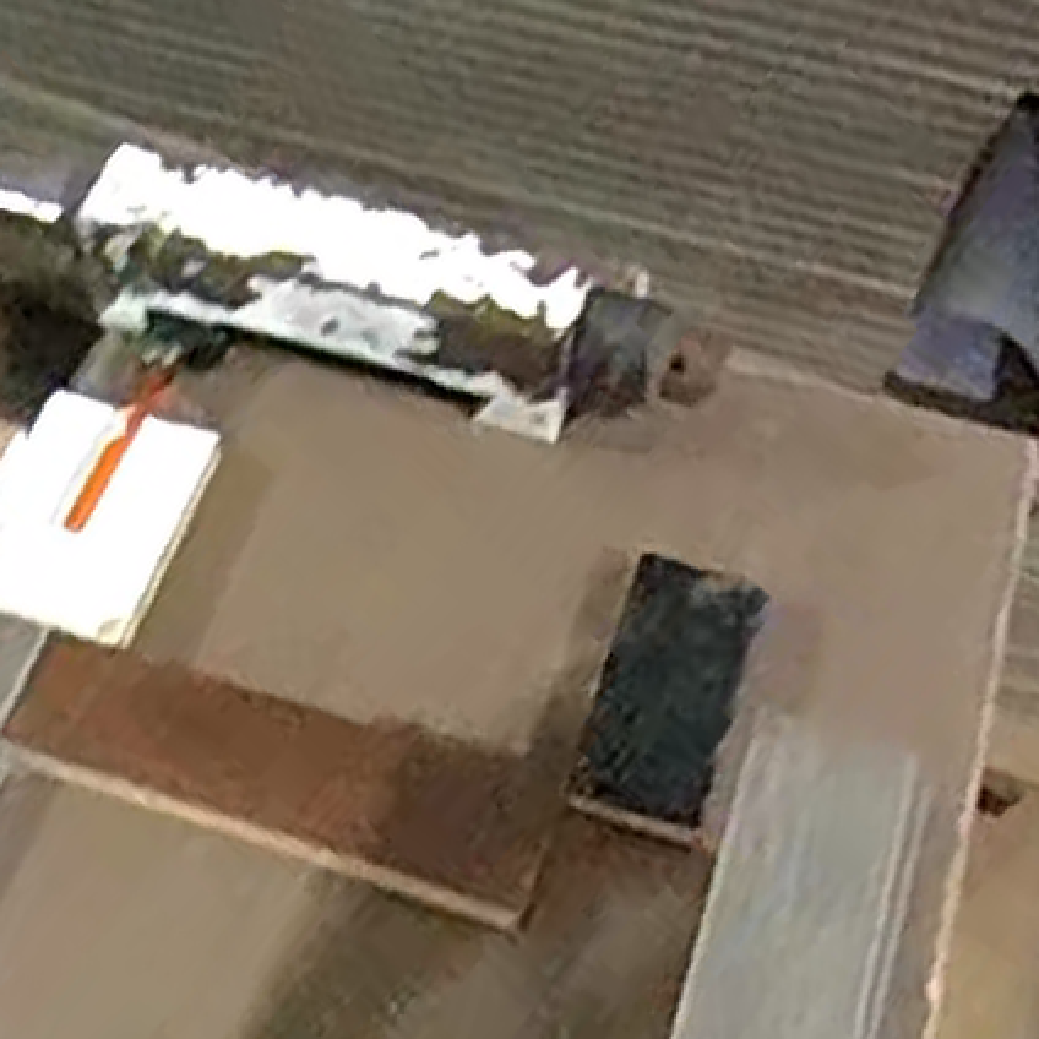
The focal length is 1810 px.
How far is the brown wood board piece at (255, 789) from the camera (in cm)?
62.9
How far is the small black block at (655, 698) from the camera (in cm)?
64.3
